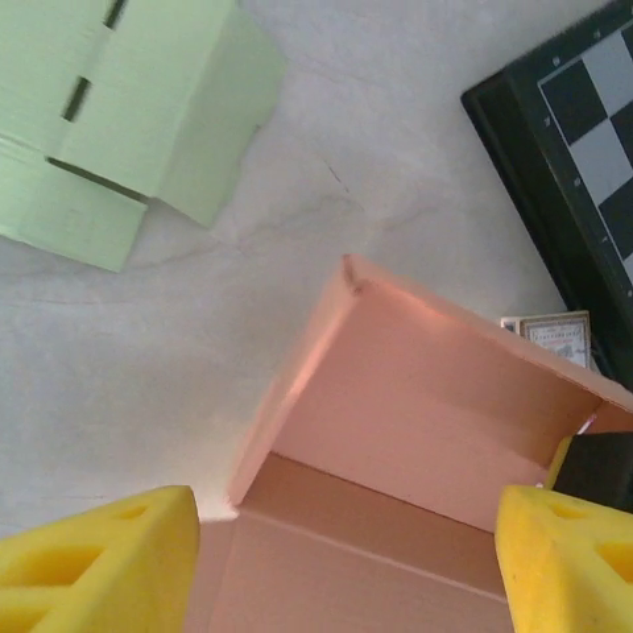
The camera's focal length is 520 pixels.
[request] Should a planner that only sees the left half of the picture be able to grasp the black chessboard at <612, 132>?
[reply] No
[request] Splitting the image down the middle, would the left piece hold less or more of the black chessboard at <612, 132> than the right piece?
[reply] Less
